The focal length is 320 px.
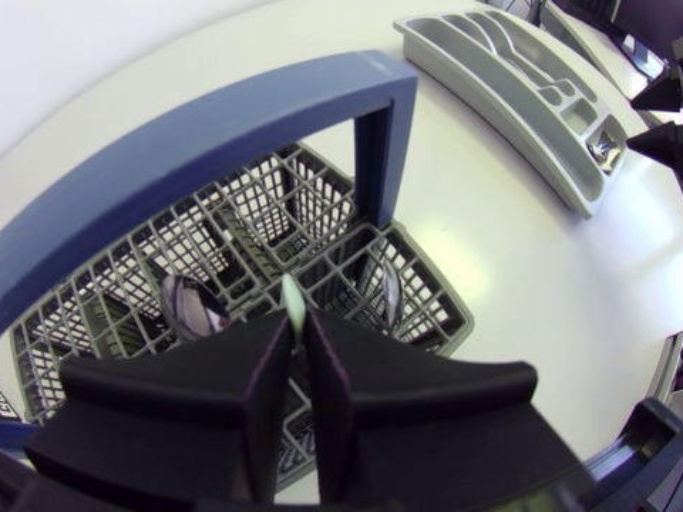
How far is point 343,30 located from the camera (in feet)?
1.43

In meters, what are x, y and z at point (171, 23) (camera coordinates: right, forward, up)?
(-0.289, 0.401, 0.413)

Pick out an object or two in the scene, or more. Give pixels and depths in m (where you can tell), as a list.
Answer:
- thick blue handle (184,157)
- shiny metal spoon (187,302): 0.106 m
- pale utensil (293,302)

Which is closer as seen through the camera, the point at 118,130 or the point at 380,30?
the point at 118,130

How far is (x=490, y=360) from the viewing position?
0.24m

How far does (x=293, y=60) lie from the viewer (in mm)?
391

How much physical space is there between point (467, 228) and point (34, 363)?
35.3 centimetres

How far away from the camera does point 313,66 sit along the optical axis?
6.3 centimetres

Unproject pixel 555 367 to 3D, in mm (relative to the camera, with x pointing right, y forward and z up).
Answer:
(205, 243, -107)

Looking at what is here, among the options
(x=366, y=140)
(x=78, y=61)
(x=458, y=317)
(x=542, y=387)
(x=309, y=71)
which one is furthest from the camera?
(x=78, y=61)

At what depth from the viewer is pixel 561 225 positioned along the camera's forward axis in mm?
305

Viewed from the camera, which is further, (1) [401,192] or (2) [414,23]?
(2) [414,23]

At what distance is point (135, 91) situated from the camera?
0.36 metres

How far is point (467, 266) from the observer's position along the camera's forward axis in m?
0.28

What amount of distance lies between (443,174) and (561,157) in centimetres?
19.3

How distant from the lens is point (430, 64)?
37.1cm

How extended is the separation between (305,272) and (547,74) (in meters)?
0.59

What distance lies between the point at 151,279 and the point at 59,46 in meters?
0.51
